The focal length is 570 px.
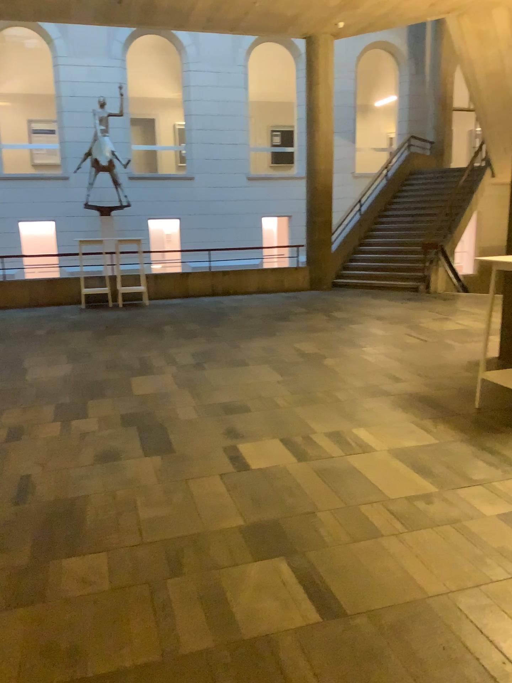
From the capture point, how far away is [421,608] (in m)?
2.21

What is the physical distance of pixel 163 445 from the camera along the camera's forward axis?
3.87 m

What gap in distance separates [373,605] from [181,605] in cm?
76

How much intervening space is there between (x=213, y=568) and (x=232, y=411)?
81.8 inches

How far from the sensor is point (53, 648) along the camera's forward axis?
2.04m

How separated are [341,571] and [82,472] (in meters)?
1.75

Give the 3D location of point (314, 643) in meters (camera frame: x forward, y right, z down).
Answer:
(2.05, 0.22, 1.12)

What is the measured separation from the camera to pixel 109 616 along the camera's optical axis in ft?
7.23

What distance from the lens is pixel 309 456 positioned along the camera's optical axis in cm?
364

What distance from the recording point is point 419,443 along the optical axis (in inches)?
149

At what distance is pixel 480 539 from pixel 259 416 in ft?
6.72

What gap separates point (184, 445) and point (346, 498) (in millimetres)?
1269

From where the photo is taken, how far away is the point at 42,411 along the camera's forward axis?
14.9ft

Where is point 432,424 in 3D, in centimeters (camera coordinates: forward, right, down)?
(412, 129, 66)

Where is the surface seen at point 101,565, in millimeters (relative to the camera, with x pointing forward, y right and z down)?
(2523, -684, 1032)

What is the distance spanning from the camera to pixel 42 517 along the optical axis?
294 cm

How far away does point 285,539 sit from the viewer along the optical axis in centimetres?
271
